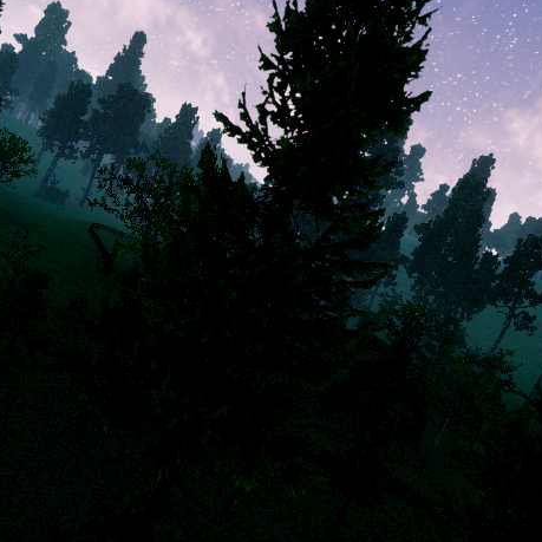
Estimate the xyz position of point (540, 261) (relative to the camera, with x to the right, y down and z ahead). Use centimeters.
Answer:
(5570, -224, 8131)

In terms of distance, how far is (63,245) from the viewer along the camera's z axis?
167ft

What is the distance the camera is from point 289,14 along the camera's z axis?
10596 millimetres

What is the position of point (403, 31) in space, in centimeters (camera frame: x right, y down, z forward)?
(397, -731, 1145)

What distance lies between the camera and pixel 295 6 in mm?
10512

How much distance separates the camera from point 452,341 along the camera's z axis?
227 feet

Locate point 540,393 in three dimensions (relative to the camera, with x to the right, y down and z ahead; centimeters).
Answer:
(975, 443, 1438)

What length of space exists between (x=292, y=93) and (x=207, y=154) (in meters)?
3.80

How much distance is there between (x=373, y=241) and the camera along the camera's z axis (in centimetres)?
1001

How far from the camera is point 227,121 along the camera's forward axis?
1032 cm

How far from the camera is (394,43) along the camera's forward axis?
31.1 ft

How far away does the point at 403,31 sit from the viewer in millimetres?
11453

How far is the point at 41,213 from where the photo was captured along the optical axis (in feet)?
225
